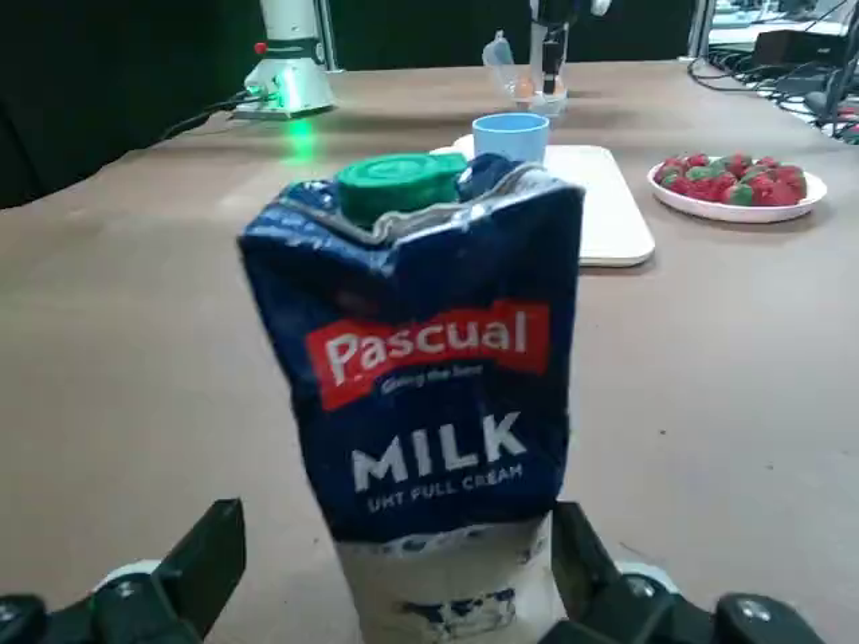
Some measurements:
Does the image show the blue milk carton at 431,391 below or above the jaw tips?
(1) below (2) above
(2)
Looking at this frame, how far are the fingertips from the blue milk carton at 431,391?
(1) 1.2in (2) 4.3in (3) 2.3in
(3)
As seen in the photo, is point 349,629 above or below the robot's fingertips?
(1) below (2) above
(1)
